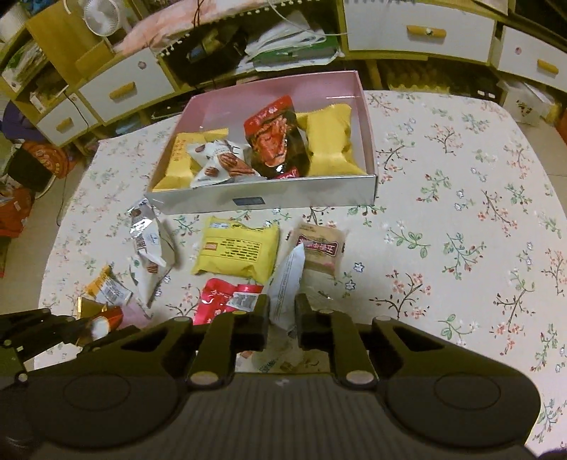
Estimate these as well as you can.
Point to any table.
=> (460, 230)
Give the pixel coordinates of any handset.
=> No handset in view, so I can't say.
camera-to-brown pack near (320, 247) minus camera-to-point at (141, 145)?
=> About -18.2 centimeters.
